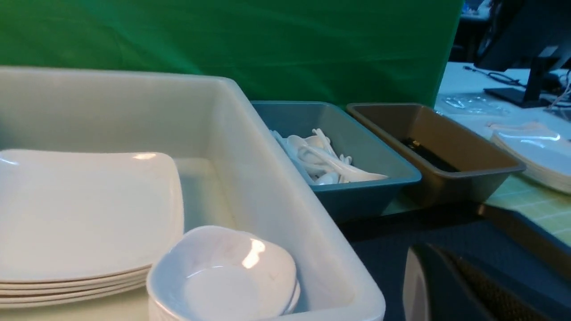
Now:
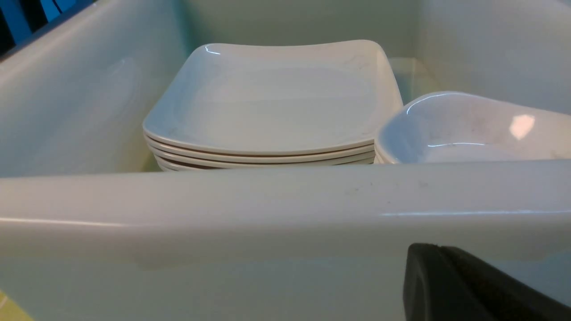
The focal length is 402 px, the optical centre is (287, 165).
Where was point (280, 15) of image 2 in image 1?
[85, 119]
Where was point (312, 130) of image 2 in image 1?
[109, 246]
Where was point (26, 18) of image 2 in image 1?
out of view
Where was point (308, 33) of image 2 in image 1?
[113, 135]
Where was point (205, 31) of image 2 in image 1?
[4, 129]
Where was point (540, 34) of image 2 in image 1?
[270, 185]
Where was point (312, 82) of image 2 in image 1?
[112, 193]
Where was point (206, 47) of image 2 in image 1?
[3, 155]
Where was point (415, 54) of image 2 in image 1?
[207, 157]
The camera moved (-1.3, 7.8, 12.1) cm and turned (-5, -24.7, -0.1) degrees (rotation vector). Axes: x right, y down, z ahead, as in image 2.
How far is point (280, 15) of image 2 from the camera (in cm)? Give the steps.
Same point in image 1: (85, 119)
Lens distortion: small
With the camera's turn undone = (85, 119) rotated by (5, 24.7, 0.1) degrees = (272, 89)
Shift in y = 89 - 15 = 74 px
Pixels from centre = 89 - 165 = -76 px
Depth = (focal length * move down - pixels from centre * move ahead) / shift = (402 * 7.8 - (-76) * 12.1) / 74 = (3135.6 - (-919.6)) / 74 = 4055.2 / 74 = 54.8 cm
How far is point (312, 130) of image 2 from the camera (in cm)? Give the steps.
Same point in image 1: (109, 246)
Lens distortion: small
With the camera's turn undone = (109, 246) rotated by (5, 24.7, 0.1) degrees = (294, 204)
Shift in y = 204 - 130 = 74 px
Pixels from centre = 204 - 165 = 39 px
Depth = (focal length * move down - pixels from centre * move ahead) / shift = (402 * 7.8 - 39 * 12.1) / 74 = (3135.6 - 471.9) / 74 = 2663.7 / 74 = 36.0 cm
